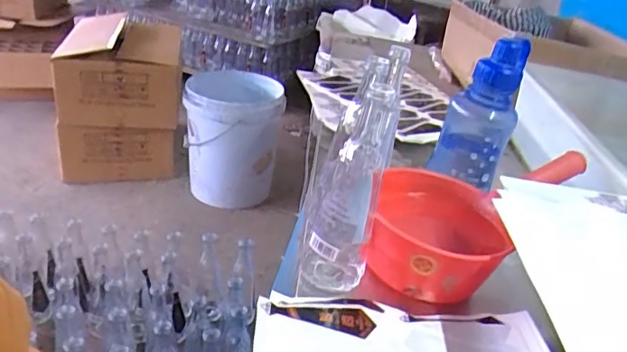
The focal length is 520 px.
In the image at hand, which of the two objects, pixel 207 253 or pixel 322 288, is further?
pixel 207 253

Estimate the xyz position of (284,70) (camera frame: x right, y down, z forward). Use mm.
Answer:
(-159, -569, 2825)

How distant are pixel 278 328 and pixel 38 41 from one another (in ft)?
7.79

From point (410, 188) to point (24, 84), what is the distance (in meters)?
2.05

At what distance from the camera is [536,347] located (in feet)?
1.67

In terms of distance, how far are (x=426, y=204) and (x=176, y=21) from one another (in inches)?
87.78

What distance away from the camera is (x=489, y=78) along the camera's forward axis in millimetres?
685

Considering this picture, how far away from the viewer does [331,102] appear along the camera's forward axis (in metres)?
1.02

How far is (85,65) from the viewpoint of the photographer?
5.326 feet

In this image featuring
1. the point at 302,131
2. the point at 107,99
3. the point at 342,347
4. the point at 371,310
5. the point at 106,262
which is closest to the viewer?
the point at 342,347

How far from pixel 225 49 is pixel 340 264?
220.4cm

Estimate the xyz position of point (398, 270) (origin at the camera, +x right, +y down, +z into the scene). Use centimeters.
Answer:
(9.1, 10.0, 55.6)

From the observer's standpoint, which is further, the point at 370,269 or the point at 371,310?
the point at 370,269

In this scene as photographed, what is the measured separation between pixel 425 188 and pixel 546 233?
0.15 m

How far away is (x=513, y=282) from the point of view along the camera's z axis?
69.8 centimetres

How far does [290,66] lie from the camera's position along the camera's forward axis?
275.7 cm

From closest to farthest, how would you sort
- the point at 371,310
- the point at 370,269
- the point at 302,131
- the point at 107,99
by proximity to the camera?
the point at 371,310 < the point at 370,269 < the point at 107,99 < the point at 302,131

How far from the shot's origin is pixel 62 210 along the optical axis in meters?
1.71

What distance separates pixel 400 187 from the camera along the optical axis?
66.1cm

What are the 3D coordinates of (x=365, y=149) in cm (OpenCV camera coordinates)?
(4.9, -2.5, 49.6)

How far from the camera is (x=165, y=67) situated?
1.76 m

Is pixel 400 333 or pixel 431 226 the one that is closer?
pixel 400 333

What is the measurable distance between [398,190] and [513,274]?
0.20 meters
